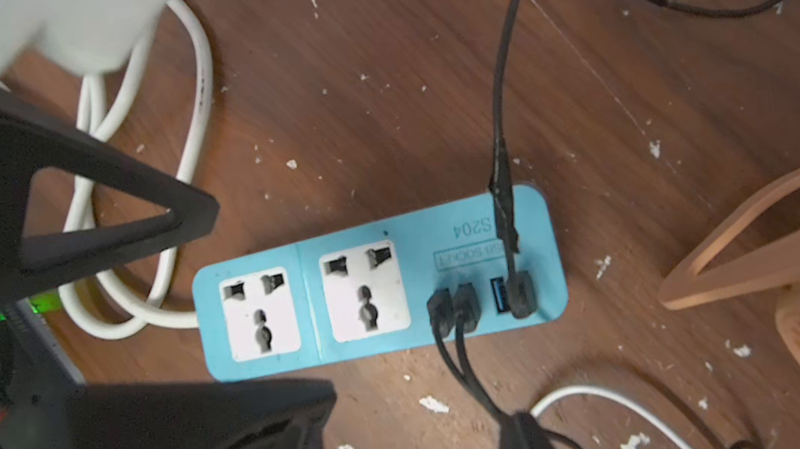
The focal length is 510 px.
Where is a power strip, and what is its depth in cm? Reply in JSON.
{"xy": [324, 300], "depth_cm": 20.7}
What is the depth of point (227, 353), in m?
0.219
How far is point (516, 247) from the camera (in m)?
0.182
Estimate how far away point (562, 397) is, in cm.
21.2
